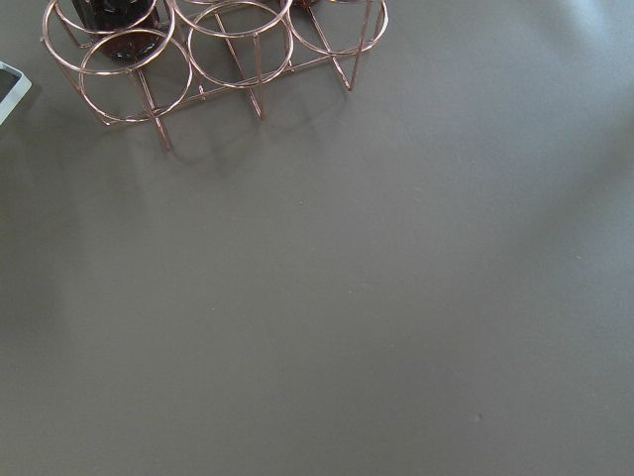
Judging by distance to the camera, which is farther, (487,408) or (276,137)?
(276,137)

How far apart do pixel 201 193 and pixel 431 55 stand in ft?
0.875

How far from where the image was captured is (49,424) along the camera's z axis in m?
0.347

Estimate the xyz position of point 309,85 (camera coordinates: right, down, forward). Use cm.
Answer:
(-0.8, -14.9, 44.4)

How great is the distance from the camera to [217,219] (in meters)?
0.401

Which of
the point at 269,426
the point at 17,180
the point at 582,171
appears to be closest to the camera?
the point at 269,426

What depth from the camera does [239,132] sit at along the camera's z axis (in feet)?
1.396

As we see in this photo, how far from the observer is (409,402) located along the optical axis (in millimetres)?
369

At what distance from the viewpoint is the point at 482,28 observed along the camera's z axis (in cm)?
47.6

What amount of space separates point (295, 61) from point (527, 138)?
9.29 inches

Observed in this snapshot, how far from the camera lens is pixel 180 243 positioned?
393 millimetres

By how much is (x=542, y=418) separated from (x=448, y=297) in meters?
0.120

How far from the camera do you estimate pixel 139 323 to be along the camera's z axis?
0.372 metres

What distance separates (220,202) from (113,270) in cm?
10.4

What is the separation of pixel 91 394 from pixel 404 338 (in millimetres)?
251

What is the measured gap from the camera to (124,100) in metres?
0.427

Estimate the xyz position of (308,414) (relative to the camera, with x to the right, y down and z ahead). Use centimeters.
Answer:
(-0.7, 13.6, 36.2)

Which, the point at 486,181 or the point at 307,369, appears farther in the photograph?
the point at 486,181

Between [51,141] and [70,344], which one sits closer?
[70,344]

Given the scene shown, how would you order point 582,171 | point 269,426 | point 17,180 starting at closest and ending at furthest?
1. point 269,426
2. point 17,180
3. point 582,171

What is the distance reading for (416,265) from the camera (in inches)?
15.79

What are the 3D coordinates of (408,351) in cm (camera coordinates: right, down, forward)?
(7.5, 9.1, 38.0)

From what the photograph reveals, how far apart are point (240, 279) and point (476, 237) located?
21.2 cm
